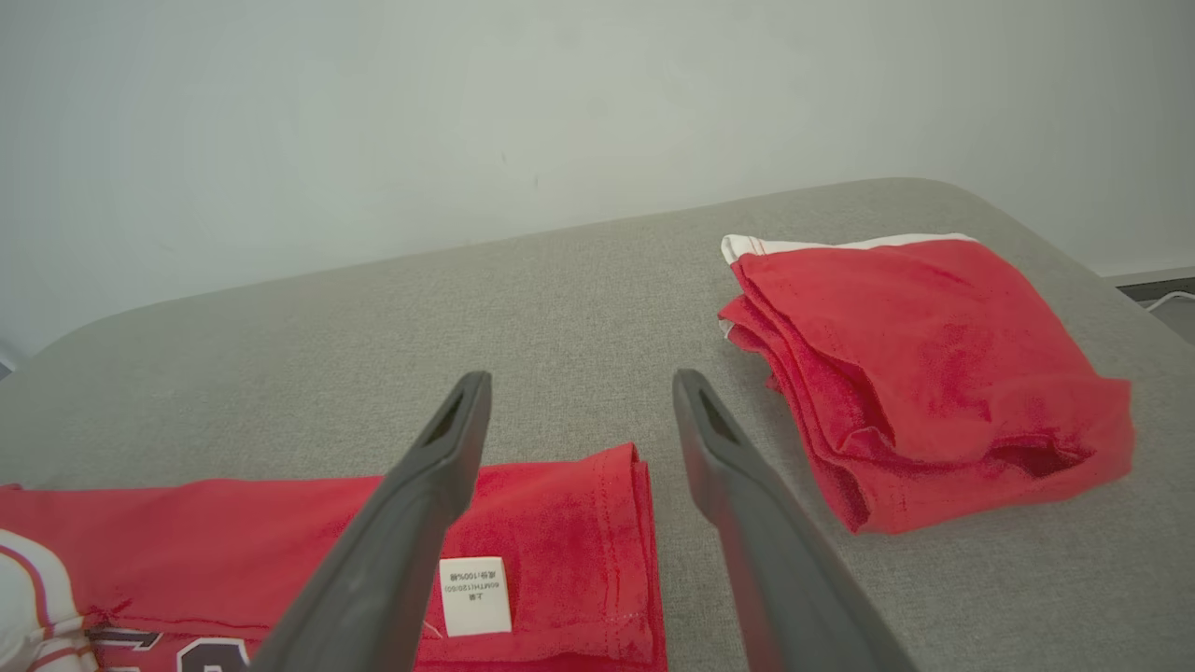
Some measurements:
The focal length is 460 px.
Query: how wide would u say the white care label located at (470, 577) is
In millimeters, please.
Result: 25 millimeters
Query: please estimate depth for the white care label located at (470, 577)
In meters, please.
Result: 0.176 meters
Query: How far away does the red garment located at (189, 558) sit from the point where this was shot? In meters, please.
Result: 0.221 meters
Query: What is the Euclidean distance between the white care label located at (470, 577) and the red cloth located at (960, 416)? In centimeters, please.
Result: 20.2 centimeters
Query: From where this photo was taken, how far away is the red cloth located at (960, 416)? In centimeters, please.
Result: 17.8 centimeters
